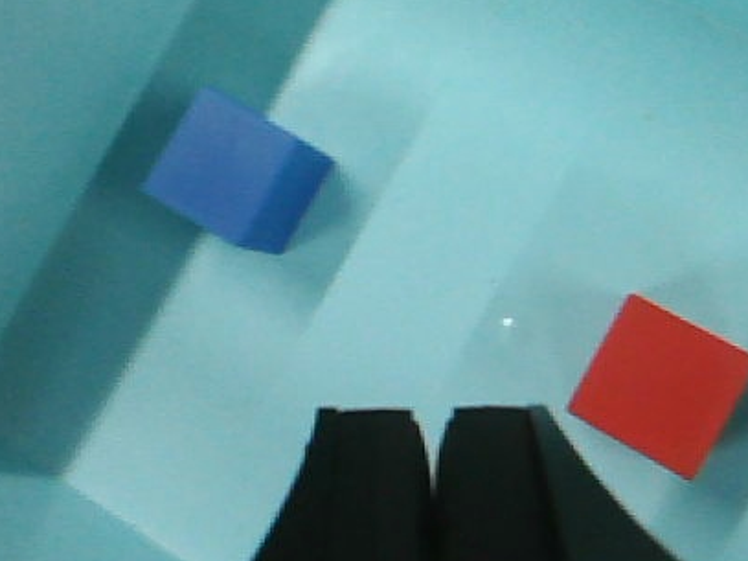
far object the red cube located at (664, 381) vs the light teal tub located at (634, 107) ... the light teal tub
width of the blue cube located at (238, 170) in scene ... 4.8 cm
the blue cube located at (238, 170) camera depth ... 27.2 cm
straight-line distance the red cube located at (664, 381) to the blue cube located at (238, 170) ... 13.6 cm
